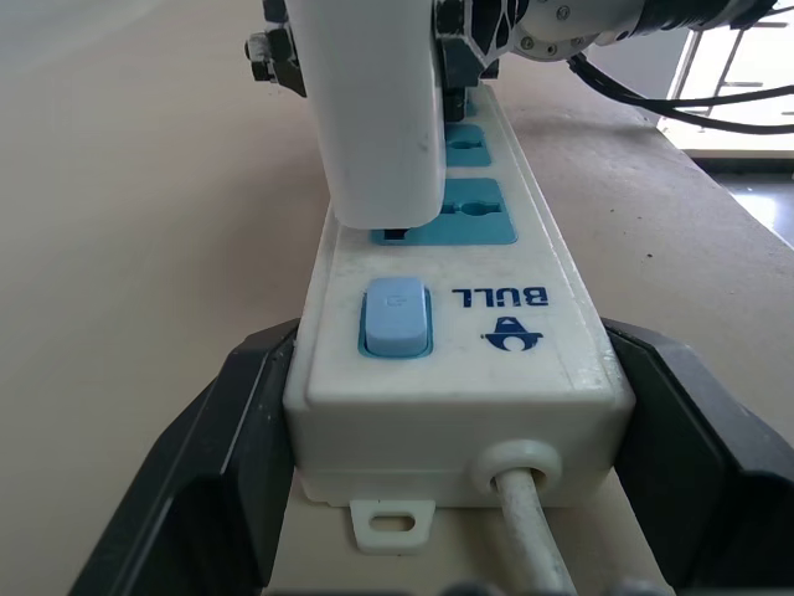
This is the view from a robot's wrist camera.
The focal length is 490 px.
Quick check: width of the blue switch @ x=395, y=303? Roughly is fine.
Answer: roughly 1 cm
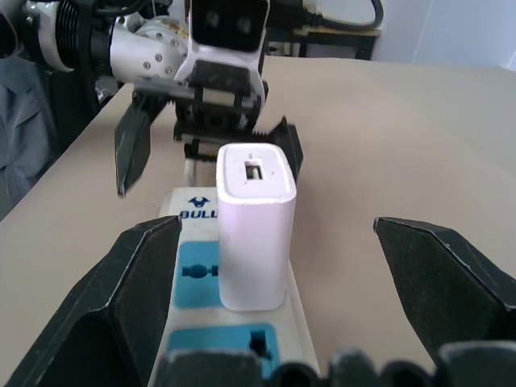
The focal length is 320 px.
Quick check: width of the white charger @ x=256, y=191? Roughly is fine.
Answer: roughly 2 cm
